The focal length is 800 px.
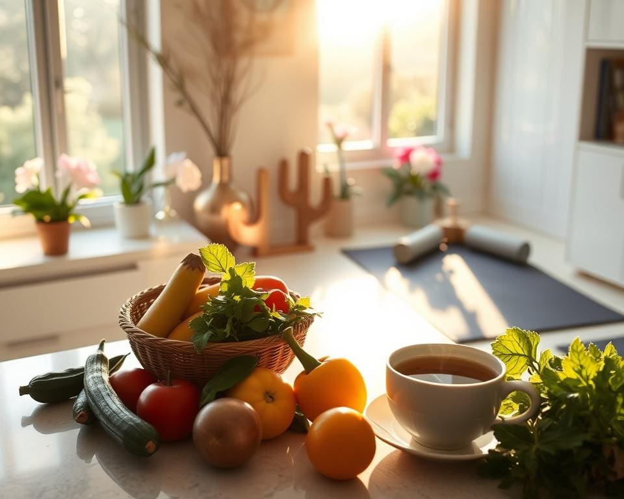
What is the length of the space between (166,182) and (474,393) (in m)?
2.13

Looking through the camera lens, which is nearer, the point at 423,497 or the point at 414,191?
the point at 423,497

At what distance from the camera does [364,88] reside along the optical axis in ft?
12.6

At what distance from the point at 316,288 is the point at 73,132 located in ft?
3.87

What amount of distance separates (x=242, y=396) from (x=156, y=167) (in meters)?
2.41

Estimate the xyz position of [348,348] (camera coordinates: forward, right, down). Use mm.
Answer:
(1442, 65, 179)

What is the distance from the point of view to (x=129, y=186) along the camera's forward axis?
113 inches

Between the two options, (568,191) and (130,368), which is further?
(568,191)

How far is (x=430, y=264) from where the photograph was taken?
10.3 ft

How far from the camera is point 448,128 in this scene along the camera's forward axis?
159 inches

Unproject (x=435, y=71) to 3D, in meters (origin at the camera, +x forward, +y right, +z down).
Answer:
(3.97, 0.61, -0.89)

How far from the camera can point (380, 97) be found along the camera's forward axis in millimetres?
3848

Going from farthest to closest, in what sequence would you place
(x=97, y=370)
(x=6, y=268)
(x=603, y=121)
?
(x=603, y=121) → (x=6, y=268) → (x=97, y=370)

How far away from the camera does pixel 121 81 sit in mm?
3191

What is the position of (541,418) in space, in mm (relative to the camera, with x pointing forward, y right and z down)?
(953, 273, 201)

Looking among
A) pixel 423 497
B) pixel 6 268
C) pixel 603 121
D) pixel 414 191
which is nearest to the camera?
pixel 423 497

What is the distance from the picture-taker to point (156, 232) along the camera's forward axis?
3.00 metres

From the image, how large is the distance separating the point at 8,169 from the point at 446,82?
2.12 meters

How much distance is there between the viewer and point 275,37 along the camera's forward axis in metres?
3.27

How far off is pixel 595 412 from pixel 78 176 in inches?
86.9

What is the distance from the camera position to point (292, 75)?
11.0ft

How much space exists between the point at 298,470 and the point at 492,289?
2.01 metres

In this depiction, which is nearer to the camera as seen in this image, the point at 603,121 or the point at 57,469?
the point at 57,469
